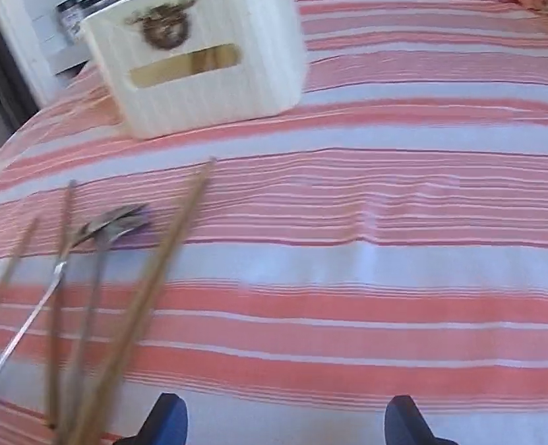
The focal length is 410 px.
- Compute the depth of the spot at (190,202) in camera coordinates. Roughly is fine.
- 10 inches.
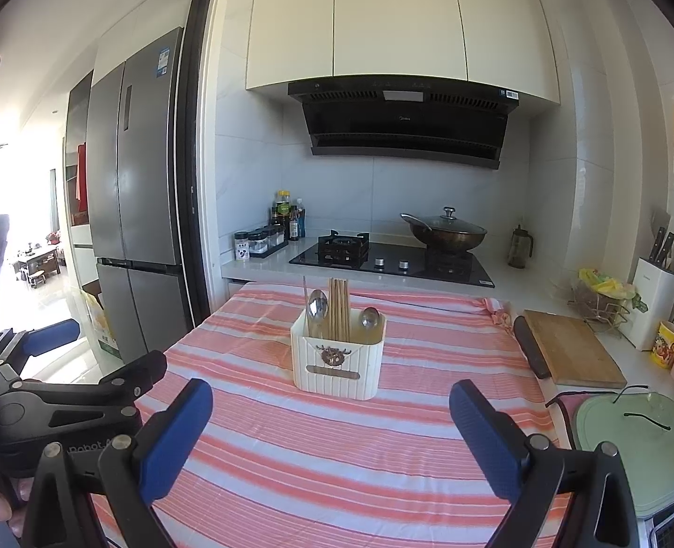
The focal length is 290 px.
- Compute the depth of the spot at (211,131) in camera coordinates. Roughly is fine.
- 35 inches.
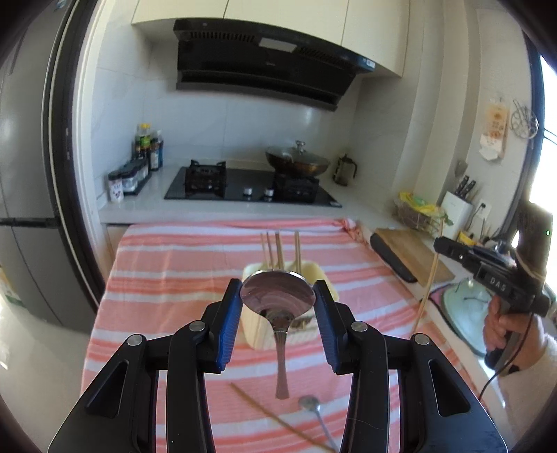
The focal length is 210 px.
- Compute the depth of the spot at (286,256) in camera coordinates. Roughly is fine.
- 26 inches.
